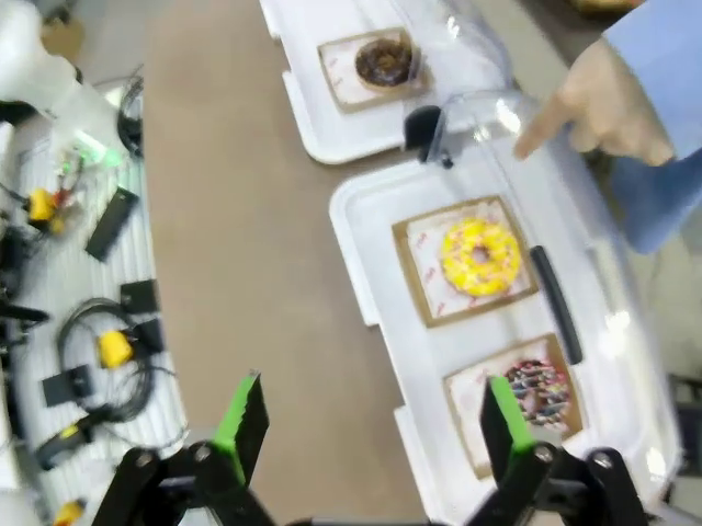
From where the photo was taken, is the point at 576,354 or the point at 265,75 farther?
the point at 265,75

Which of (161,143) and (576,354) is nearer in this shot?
(576,354)

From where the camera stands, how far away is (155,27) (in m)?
0.646

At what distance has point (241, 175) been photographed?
0.530m

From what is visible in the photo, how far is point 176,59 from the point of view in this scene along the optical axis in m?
0.609

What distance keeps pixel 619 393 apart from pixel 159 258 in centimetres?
64.3

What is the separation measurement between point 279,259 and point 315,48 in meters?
0.347

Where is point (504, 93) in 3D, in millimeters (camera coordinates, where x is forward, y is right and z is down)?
(339, 141, -171)

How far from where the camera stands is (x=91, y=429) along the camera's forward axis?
0.577 meters

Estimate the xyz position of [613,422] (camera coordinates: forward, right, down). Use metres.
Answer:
(0.408, 0.326, 0.192)

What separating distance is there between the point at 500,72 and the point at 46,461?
99.6cm

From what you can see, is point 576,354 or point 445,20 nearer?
point 576,354

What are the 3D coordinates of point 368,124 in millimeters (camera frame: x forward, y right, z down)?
(525, 15, -203)

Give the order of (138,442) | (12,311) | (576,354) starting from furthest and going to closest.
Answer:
(138,442) > (12,311) > (576,354)

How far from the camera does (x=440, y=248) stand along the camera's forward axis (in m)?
0.478

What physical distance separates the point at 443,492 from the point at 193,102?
26.41 inches

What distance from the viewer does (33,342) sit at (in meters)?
0.648

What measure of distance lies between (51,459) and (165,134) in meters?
0.665

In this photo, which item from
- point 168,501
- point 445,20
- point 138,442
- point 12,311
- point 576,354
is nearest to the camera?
point 168,501

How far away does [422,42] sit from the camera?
38.4 centimetres

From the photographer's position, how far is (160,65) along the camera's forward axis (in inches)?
24.04

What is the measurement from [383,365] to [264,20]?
0.620m

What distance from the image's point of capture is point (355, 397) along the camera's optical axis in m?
0.448
